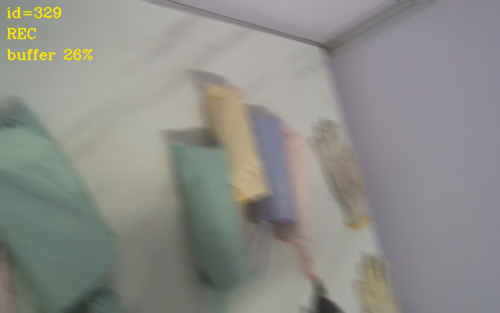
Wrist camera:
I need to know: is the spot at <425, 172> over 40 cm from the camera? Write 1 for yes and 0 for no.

1

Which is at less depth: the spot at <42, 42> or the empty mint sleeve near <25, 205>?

the empty mint sleeve near <25, 205>

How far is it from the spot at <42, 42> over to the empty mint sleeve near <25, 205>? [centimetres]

approximately 16.8 cm

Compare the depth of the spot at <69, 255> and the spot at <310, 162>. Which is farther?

the spot at <310, 162>

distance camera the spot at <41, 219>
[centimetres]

approximately 25.8 cm

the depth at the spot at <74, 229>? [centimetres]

approximately 27.7 cm

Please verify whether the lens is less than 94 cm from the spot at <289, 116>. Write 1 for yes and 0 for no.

1

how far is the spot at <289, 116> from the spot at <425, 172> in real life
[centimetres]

approximately 34.8 cm

